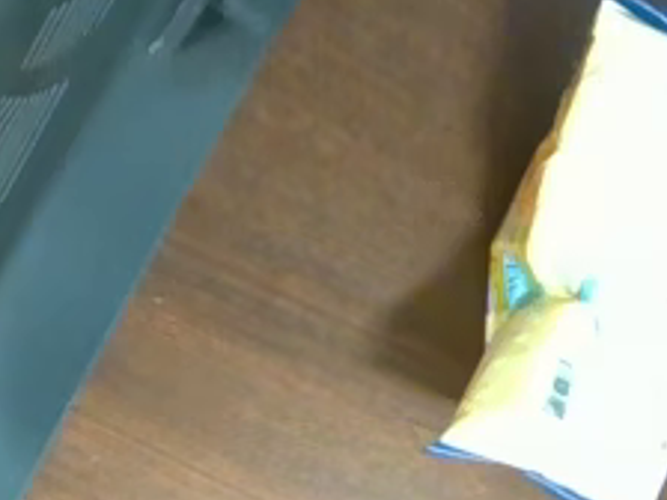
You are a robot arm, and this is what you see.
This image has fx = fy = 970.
What's the z-distance of the spot at pixel (230, 150) from the camera?
[a] 70 cm
[b] 41 cm
[c] 119 cm
[d] 24 cm
Answer:
[b] 41 cm
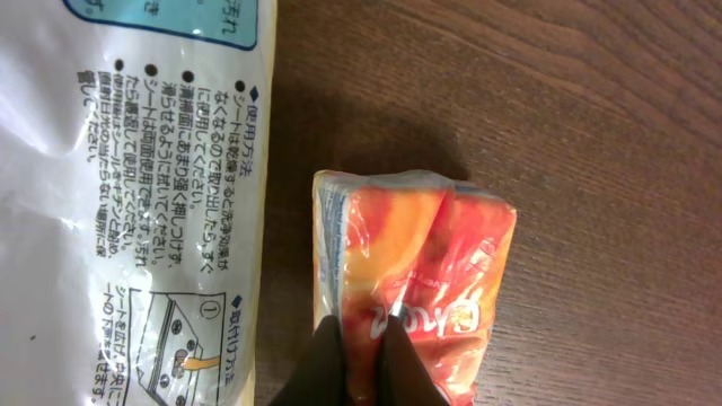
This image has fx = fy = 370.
What's the z-distance of the spot at pixel (44, 288) from the camera?
[a] 4 cm
[b] 7 cm
[c] 2 cm
Answer:
[b] 7 cm
